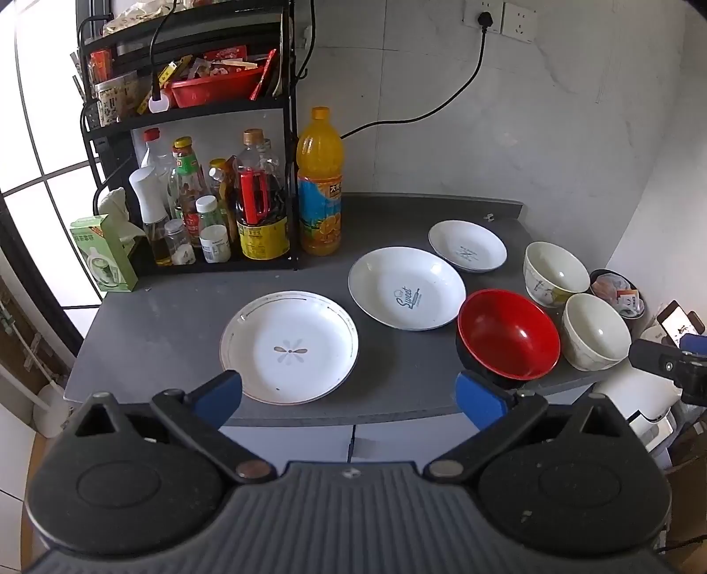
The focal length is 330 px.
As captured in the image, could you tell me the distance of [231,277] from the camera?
611mm

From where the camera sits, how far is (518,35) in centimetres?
47.6

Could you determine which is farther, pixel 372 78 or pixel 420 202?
pixel 420 202

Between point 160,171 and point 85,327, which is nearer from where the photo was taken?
point 160,171

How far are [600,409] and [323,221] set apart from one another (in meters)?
0.567

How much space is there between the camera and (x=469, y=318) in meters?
0.486

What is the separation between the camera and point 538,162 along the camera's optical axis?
28.27 inches

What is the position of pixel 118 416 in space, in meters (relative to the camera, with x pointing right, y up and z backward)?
(-0.063, -0.034, -0.068)

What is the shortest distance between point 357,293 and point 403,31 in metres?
0.534

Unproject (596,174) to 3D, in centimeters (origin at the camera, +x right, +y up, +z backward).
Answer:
(74.8, 35.7, -73.9)

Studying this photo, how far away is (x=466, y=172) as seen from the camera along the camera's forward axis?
0.741 meters

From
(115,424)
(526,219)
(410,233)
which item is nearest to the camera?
(115,424)

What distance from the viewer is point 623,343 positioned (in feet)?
1.421

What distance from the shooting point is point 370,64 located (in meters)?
0.546

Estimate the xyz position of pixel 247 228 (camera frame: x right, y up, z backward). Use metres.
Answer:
(-0.185, 0.115, -0.562)

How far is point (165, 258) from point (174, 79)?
0.362 m

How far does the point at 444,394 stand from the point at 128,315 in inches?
22.89

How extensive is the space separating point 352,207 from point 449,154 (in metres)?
0.270

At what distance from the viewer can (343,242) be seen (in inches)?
27.50

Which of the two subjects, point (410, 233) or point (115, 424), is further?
point (410, 233)

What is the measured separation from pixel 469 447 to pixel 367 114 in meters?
0.698

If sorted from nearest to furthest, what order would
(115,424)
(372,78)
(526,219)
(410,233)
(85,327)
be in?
(115,424) < (372,78) < (410,233) < (526,219) < (85,327)

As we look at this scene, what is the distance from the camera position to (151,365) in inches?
17.97
